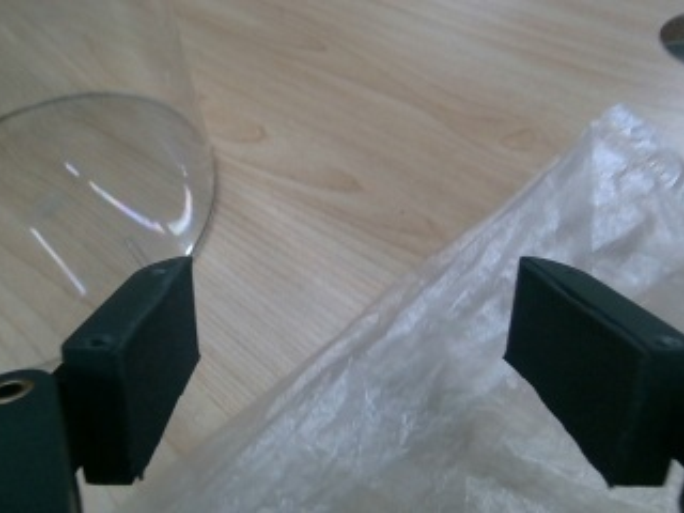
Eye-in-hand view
Please tell me the depth of point [392, 204] as seen from the camera. Answer in centimeters. Return JSON. -> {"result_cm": 17.6}
Estimate depth: point [375, 291]. Answer in centimeters. Return JSON. -> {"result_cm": 15.7}
From the camera's point of view, is point [30, 86] or point [296, 458] farther away? Return JSON. -> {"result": "point [30, 86]"}
Point [569, 458] is how far from the camera in centimeters? Return JSON. -> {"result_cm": 12.6}
Which is at a greater distance from the camera, point [400, 227] or point [306, 479]? Return JSON. -> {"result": "point [400, 227]"}
